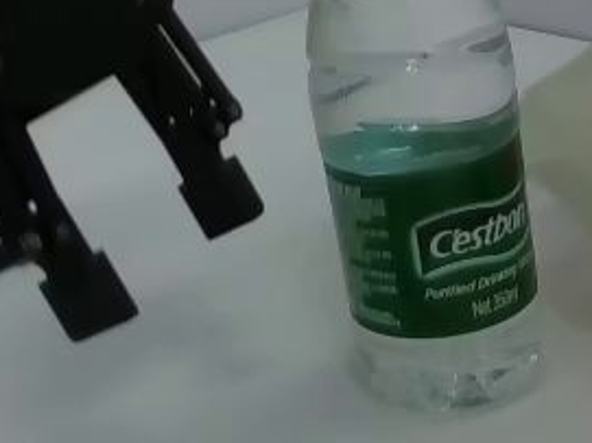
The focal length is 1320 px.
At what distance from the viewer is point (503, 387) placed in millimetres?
413

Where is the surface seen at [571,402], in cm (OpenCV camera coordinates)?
(8.6, 5.7, 41.4)

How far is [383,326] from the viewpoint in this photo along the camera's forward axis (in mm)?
410

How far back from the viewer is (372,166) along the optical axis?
0.384 meters

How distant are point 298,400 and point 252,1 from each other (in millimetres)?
539

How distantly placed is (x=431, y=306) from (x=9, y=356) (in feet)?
0.646

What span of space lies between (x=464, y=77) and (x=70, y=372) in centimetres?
20.3

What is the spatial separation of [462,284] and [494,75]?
6.2 centimetres

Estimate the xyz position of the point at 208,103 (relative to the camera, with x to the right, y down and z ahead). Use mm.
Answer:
(-26, -35, 388)

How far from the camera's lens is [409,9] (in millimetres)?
371

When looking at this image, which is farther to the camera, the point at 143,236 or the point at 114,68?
the point at 143,236

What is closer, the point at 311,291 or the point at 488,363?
the point at 488,363

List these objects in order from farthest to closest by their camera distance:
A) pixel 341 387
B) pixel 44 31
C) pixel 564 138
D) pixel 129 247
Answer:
pixel 129 247, pixel 564 138, pixel 341 387, pixel 44 31

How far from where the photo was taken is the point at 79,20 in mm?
347

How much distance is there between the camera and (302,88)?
0.782m

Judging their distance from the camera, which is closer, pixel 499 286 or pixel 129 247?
pixel 499 286

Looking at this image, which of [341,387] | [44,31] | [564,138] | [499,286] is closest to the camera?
[44,31]

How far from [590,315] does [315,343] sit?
97 millimetres

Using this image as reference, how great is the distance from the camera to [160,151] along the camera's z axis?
0.719m

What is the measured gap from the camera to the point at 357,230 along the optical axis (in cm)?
39.7

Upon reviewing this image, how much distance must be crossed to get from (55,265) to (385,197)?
0.098 m

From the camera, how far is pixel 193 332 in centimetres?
50.7

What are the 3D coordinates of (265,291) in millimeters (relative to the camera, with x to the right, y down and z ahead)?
(-12, 28, 531)
